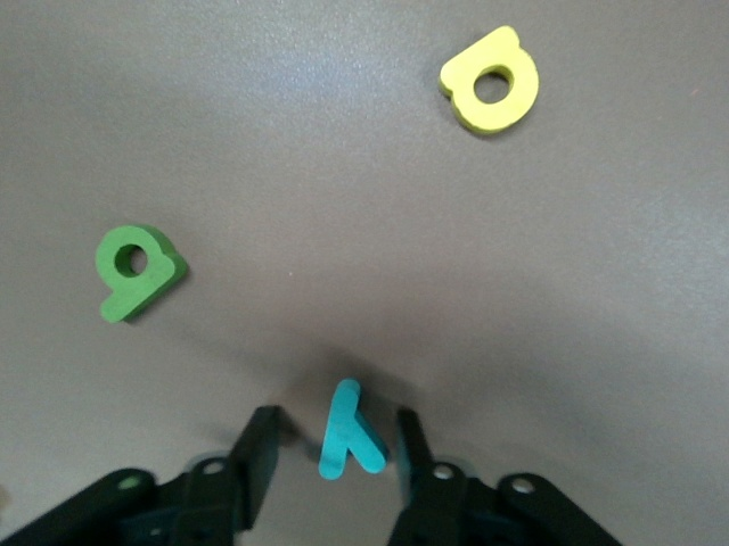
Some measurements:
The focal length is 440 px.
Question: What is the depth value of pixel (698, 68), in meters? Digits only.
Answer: 0.130

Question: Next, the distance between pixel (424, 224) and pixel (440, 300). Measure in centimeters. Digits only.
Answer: 2.6

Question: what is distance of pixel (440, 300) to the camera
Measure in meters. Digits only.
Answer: 0.147

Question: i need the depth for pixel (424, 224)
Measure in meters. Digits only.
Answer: 0.143

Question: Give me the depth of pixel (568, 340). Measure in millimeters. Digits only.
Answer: 146

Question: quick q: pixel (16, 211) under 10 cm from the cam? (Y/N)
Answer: N

